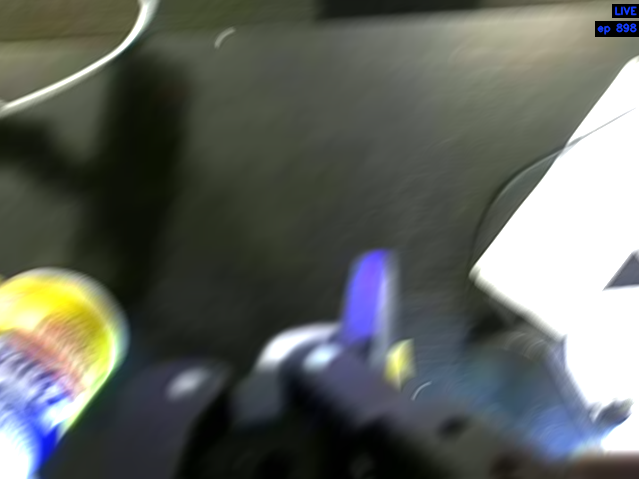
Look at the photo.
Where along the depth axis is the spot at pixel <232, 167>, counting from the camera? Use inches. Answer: around 23.9 inches
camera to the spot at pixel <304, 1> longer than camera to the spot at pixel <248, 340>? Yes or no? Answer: yes
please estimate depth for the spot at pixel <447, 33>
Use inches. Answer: around 22.2 inches
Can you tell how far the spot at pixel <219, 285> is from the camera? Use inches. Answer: around 25.0 inches
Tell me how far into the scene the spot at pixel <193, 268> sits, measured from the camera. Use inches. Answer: around 24.9 inches
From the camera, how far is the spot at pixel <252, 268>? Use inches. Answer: around 24.8 inches
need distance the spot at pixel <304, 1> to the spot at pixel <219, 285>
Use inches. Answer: around 32.4 inches
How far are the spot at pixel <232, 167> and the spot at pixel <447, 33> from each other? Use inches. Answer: around 7.7 inches
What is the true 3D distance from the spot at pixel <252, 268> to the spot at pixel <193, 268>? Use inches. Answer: around 1.8 inches
